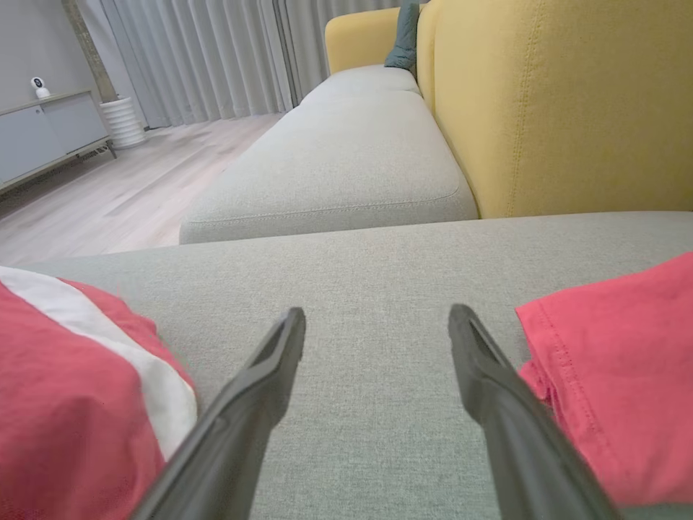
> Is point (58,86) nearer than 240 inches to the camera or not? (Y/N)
Y.
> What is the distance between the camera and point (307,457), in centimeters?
20.2 centimeters.
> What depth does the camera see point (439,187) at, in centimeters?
63.3 centimeters.
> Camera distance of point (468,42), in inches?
28.2 inches.
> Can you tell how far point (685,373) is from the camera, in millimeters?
167 millimeters.
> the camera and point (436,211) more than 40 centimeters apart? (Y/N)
Y.
